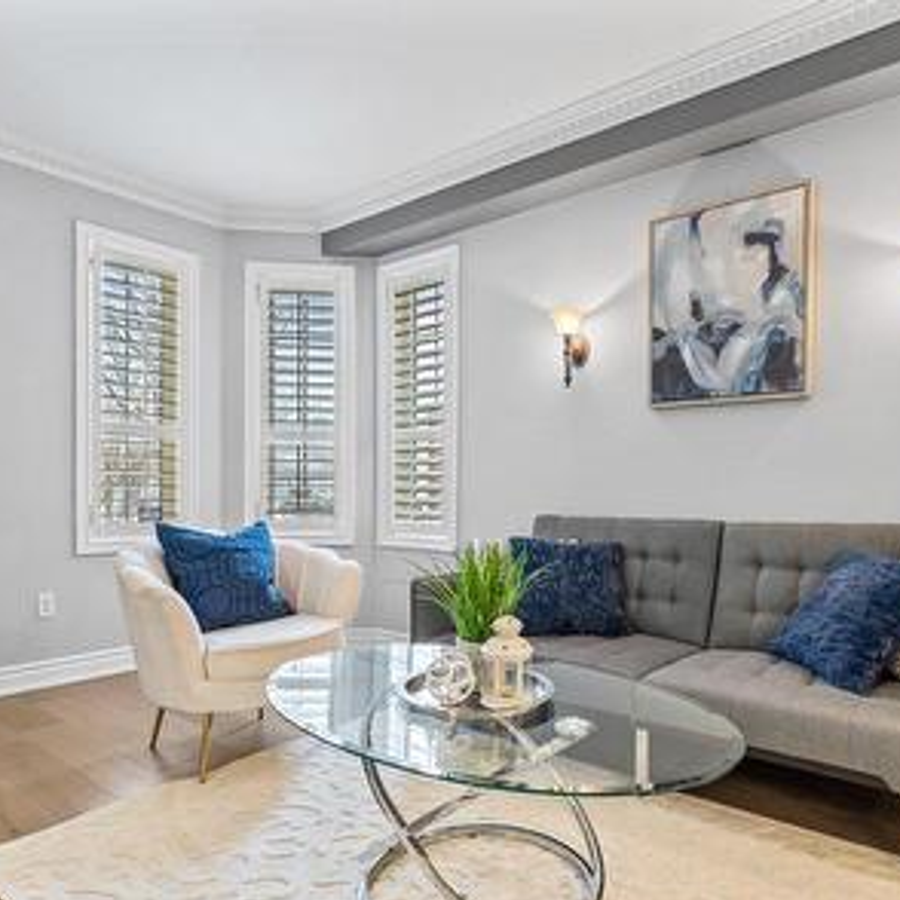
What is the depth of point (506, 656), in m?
1.887
